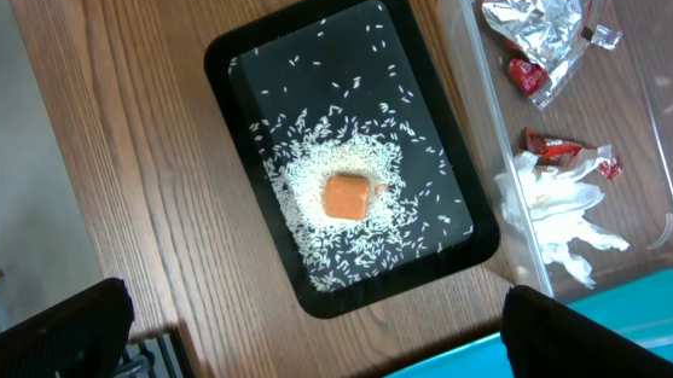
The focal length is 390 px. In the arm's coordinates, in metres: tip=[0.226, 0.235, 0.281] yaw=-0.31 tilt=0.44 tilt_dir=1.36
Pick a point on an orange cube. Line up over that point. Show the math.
Orange cube: at (347, 190)
Going straight down, the gripper lands at: (329, 194)
Error right in the image ≈ 0.016 m
Error up in the image ≈ 0.004 m
Image right, in the arm's axes = (cos(yaw), sin(yaw)) = (cos(-0.31), sin(-0.31)) = (0.952, -0.305)
Image up, in the arm's axes = (-sin(yaw), cos(yaw)) = (0.305, 0.952)
Move = error right × image right + error up × image up = 0.016 × (0.952, -0.305) + 0.004 × (0.305, 0.952) = (0.016, -0.001) m
Goal = tip + move = (0.226, 0.235) + (0.016, -0.001) = (0.242, 0.234) m
Length of the move = √(0.016² + (-0.001)²) = 0.016 m
Already lined up (within 0.02 m)? 0.016 < 0.02, so yes
